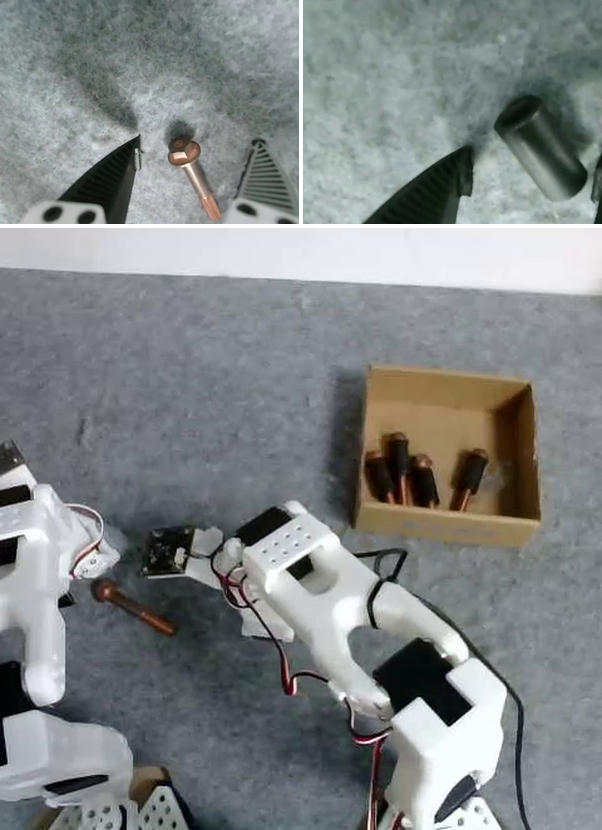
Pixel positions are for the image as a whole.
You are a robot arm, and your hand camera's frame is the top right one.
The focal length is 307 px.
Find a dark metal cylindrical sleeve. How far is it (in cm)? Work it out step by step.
Position in the image: (541, 148)
Opposite edges: (510, 102), (578, 192)
Size in the image = √((578 − 510)² + (192 − 102)²) = 113 px
Physical size ≈ 3.9 cm
Distance from the camera = focal length × physical size / size in the image = 307 × 3.9 / 113 = 10.6 cm
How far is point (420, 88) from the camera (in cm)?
10.0
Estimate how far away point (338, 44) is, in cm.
9.5
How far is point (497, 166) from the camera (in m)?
0.12
